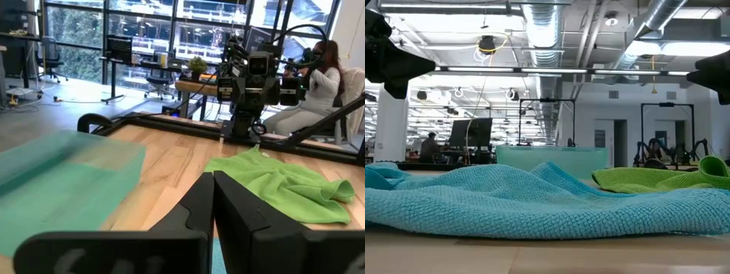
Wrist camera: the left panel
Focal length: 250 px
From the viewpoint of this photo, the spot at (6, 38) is 364cm away.
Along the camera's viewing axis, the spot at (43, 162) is 45cm out.
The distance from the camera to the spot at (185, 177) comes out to 48cm.
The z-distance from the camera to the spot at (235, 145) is 69cm.
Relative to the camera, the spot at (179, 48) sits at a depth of 362cm.
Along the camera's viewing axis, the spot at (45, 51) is 385cm out.
